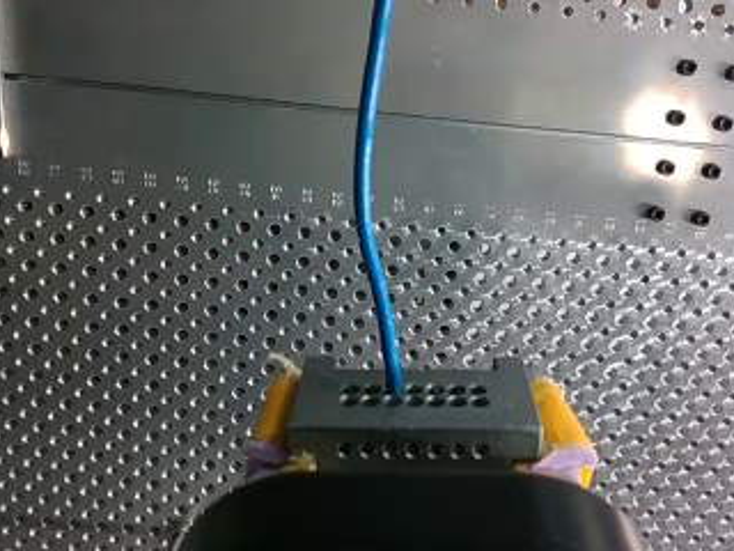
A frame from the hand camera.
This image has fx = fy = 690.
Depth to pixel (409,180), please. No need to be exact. About 0.45 meters.
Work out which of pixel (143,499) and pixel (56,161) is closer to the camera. Pixel (56,161).
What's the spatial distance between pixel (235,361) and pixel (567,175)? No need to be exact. About 0.26 meters.
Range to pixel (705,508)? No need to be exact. About 0.51 meters.
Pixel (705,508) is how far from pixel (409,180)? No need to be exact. About 0.34 meters.
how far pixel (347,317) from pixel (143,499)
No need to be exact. About 0.21 meters.
